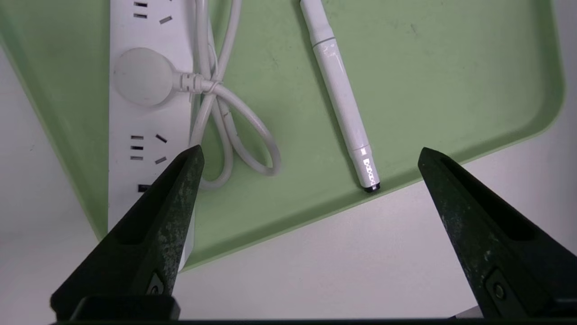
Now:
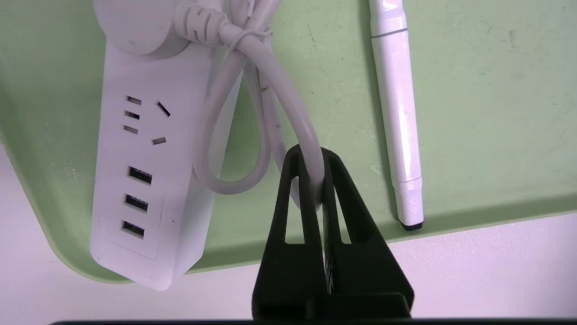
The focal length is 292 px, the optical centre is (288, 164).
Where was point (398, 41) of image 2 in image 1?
[329, 46]
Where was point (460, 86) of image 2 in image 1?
[384, 72]
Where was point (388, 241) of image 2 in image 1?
[358, 203]
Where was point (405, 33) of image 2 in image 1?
[334, 40]
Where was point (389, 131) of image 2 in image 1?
[336, 112]
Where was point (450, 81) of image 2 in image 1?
[375, 69]
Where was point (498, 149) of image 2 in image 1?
[427, 116]
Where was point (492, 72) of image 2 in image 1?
[405, 59]
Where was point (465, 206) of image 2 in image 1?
[415, 167]
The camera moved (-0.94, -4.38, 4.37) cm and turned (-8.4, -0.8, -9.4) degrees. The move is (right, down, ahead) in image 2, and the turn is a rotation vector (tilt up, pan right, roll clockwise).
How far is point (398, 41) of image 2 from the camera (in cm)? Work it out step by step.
In image 1: (329, 46)
Lens distortion: small
Corrected for the turn = (329, 46) rotated by (8.4, 0.8, 9.4) degrees = (360, 2)
Disparity in y = 2 - 41 = -39 px
Pixels from centre = 2 - 164 = -162 px
Depth = (focal length * move down - pixels from centre * move ahead) / disparity = (292 * (-4.38) - (-162) * 4.37) / (-39) = (-1278.96 - (-707.94)) / (-39) = -571.02 / (-39) = 14.6 cm
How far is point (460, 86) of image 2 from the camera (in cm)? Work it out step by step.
In image 1: (384, 72)
Lens distortion: small
Corrected for the turn = (384, 72) rotated by (8.4, 0.8, 9.4) degrees = (412, 41)
Disparity in x = 412 - 460 = -48 px
Pixels from centre = 412 - 288 = 124 px
Depth = (focal length * move right - pixels from centre * move ahead) / disparity = (292 * (-0.94) - 124 * 4.37) / (-48) = (-274.48 - 541.88) / (-48) = -816.36 / (-48) = 17.0 cm
